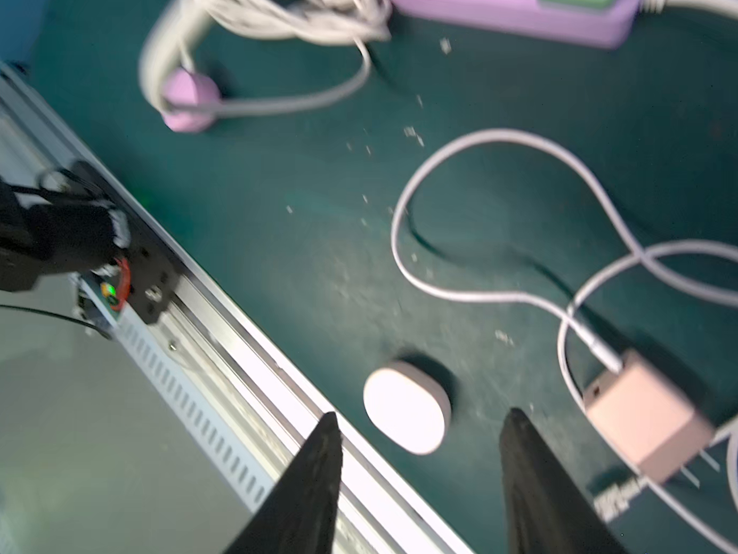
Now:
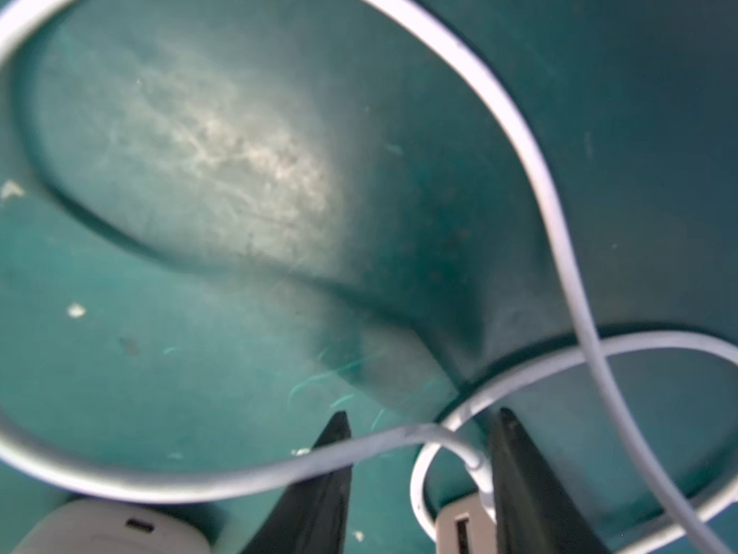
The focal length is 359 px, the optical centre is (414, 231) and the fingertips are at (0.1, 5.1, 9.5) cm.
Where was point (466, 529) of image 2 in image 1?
[599, 391]
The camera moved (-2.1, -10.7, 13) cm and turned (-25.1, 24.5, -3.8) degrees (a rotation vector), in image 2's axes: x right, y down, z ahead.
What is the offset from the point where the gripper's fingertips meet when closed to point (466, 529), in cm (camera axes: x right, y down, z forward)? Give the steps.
Same point in image 1: (599, 391)
Lens distortion: small
With the camera's turn undone = (599, 391) rotated by (25.1, -24.5, 3.8) degrees = (418, 220)
Disparity in y = 220 - 529 = -309 px
Pixels from centre = 220 - 231 = -11 px
Depth = (focal length × move down - pixels from centre × move ahead) / disparity = (359 × (-10.7) - (-11) × 13) / (-309) = (-3841.3 - (-143)) / (-309) = -3698.3 / (-309) = 12.0 cm
Right of the camera ≈ 1.7 cm
Down from the camera ≈ 9.3 cm
Offset = (right, down, depth) - fingertips = (1.7, 9.3, 12.0) - (0.1, 5.1, 9.5) = (1.6, 4.2, 2.5) cm
Between the fingers? no
